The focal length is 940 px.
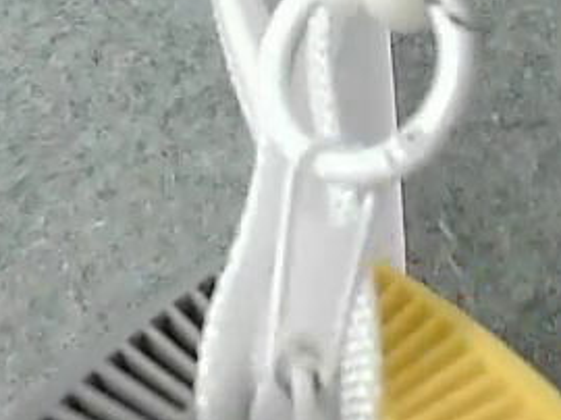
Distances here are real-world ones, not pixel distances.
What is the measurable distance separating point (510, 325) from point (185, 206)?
0.124 metres

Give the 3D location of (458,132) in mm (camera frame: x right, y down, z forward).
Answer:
(68, -30, 359)

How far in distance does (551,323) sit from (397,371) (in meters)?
0.236

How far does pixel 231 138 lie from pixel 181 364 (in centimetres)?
25.9

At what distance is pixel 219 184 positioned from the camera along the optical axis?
35.7 centimetres

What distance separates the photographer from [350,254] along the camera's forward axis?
112 mm

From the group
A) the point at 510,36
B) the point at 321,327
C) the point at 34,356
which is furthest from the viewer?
the point at 510,36

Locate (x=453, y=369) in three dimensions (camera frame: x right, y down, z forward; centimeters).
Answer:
(1.9, 1.7, 10.6)

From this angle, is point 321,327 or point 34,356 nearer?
point 321,327

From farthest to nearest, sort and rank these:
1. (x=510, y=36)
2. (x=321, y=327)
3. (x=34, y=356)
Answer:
1. (x=510, y=36)
2. (x=34, y=356)
3. (x=321, y=327)

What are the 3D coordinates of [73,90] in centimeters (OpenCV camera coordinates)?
(-8.2, -4.8, 37.8)

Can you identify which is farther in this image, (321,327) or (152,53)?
(152,53)

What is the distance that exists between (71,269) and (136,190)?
3.7 cm

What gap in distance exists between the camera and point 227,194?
1.163 ft

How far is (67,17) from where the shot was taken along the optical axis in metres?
0.393

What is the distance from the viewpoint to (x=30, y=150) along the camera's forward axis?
0.368 m

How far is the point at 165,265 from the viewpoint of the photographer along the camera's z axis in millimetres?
345

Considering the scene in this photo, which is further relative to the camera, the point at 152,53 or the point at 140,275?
the point at 152,53

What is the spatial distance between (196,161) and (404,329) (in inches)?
10.03

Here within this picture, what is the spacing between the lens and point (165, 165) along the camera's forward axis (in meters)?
0.362

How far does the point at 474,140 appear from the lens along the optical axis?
0.357 m

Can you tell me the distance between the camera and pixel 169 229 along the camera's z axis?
35.1cm

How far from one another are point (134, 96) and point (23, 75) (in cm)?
4.6
